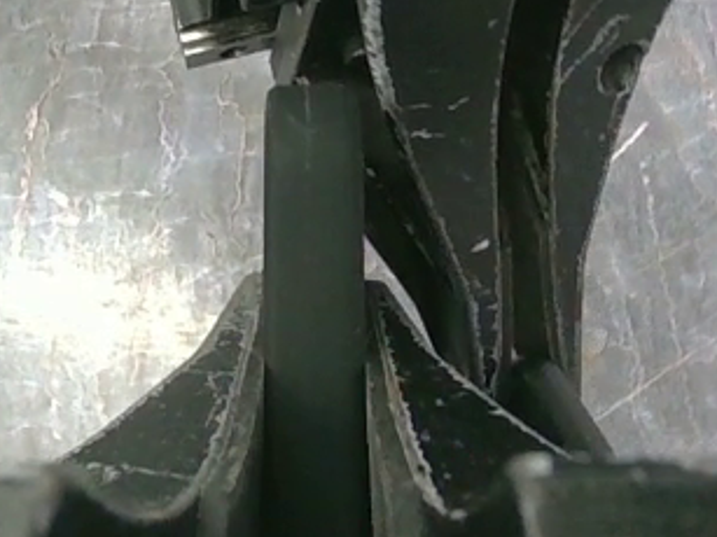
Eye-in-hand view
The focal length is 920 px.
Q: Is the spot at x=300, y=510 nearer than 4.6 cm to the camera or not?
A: No.
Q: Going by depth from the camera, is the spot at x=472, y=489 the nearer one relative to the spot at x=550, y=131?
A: Yes.
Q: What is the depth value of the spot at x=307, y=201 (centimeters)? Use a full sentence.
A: The estimated depth of the spot at x=307, y=201 from the camera is 10.8 cm.
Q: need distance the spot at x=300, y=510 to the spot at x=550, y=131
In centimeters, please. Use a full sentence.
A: Taking depth into account, the spot at x=300, y=510 and the spot at x=550, y=131 are 7.1 cm apart.
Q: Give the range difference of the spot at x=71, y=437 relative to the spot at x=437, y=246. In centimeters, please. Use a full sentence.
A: Subtracting the depth of the spot at x=437, y=246 from that of the spot at x=71, y=437 gives 19.2 cm.
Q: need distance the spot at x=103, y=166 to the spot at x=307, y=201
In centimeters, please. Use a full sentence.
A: The 3D distance between the spot at x=103, y=166 and the spot at x=307, y=201 comes to 30.0 cm.
